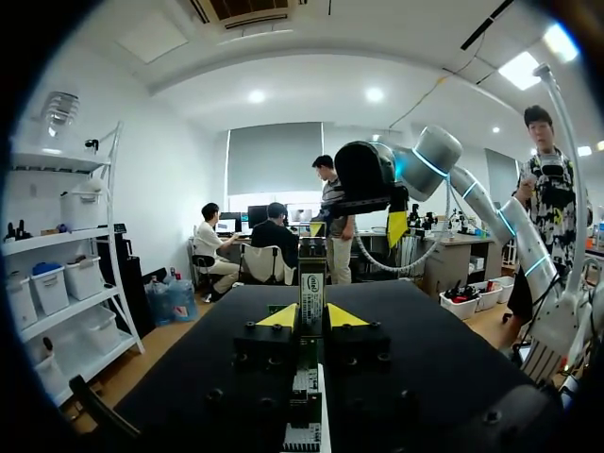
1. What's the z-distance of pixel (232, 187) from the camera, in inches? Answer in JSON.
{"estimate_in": 123.7}
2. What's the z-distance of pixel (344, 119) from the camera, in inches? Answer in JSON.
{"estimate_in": 112.7}
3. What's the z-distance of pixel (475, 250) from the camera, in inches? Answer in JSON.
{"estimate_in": 75.2}
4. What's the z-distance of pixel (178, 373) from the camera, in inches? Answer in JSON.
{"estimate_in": 9.0}
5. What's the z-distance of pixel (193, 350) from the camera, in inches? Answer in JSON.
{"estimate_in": 12.1}
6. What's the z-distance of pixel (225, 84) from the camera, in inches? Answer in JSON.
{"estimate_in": 65.5}
